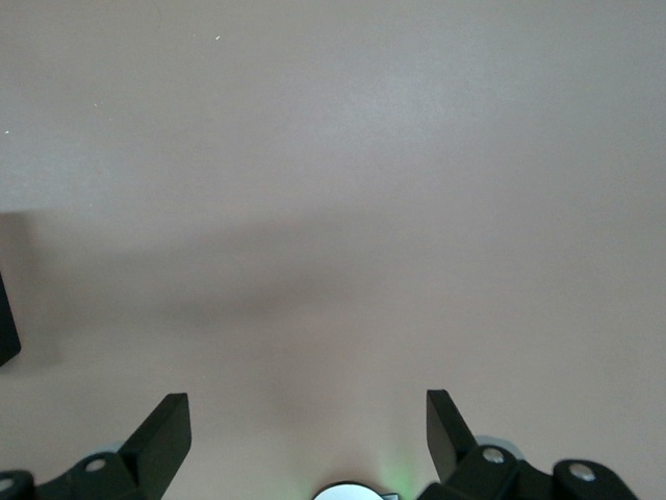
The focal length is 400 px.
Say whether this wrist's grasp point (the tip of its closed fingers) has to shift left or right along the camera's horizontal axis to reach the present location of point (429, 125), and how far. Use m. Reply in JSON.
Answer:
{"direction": "right", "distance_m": 0.144}

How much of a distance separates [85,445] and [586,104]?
974mm

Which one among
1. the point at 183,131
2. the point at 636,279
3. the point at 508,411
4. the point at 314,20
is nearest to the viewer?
the point at 314,20

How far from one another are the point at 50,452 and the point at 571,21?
1.072 metres

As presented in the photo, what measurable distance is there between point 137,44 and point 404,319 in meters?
0.556

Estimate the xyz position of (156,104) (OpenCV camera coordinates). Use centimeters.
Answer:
(-25.5, -20.9, 57.0)

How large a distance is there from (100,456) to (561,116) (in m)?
0.644

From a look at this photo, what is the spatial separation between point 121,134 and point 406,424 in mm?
642

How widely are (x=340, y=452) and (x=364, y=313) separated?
26.3cm

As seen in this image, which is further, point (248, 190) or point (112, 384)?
point (112, 384)

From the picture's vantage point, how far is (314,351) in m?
0.654

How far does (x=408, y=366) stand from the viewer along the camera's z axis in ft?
2.155

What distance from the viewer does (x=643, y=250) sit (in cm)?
60.5

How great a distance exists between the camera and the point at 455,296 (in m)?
0.628

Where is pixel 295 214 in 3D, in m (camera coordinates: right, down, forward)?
(-0.061, -0.056, 0.604)

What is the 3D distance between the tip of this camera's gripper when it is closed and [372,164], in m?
0.465

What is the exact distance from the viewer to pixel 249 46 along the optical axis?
551 mm

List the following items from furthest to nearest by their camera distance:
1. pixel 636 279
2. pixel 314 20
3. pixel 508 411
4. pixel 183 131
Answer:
pixel 508 411 > pixel 636 279 > pixel 183 131 > pixel 314 20

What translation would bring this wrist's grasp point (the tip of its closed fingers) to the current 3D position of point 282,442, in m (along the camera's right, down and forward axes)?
(-0.081, 0.271, 0.531)

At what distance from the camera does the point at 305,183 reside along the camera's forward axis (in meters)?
0.593

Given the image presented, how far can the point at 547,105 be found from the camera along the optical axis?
0.561 metres

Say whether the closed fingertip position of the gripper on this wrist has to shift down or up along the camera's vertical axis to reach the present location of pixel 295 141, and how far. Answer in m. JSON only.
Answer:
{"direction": "up", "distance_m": 0.219}

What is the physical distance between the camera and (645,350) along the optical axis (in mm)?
643

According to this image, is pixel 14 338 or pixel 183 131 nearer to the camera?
pixel 183 131

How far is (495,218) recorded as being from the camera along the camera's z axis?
599 mm

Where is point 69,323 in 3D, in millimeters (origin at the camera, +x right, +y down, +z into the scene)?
(-434, 117, 650)

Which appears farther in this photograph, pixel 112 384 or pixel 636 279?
pixel 112 384
